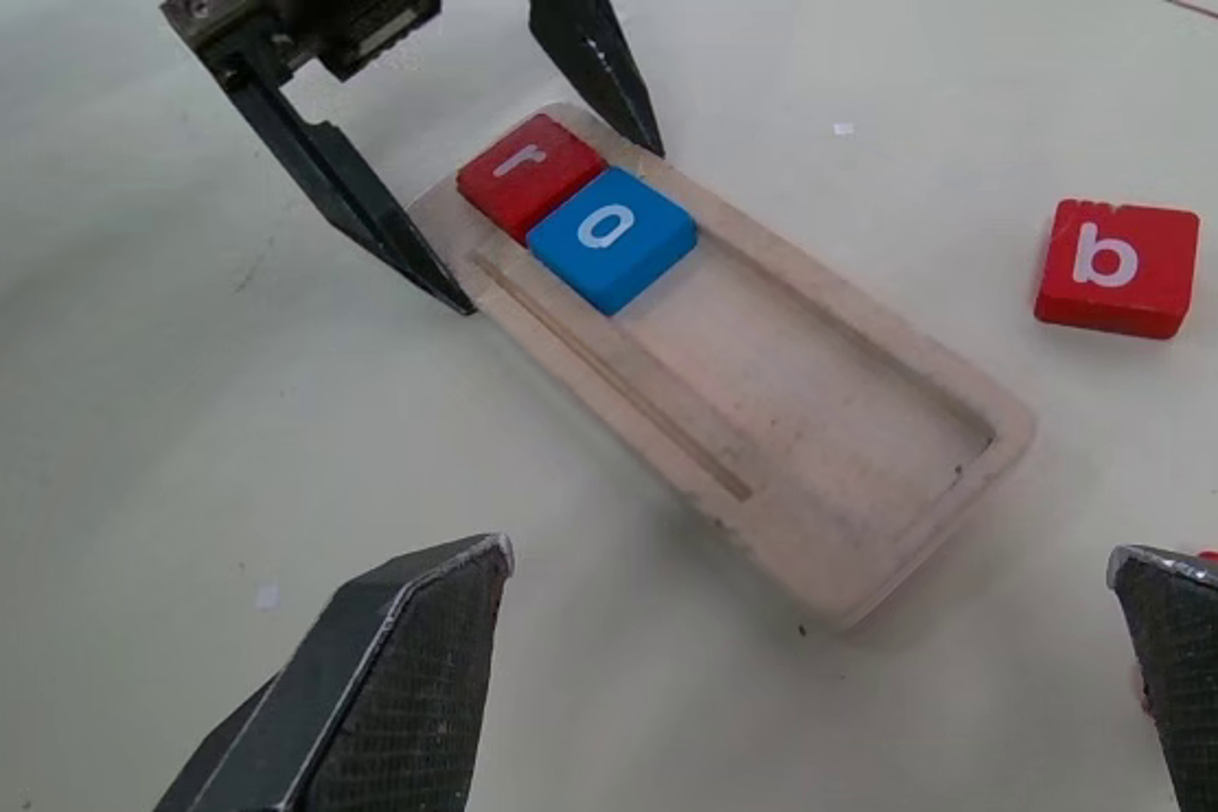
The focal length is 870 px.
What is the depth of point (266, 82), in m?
0.19
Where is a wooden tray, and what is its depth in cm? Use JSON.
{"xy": [816, 425], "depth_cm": 17.3}
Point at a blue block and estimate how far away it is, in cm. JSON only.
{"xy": [616, 235], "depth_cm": 19.9}
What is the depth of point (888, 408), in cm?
17.2
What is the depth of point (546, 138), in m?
0.22
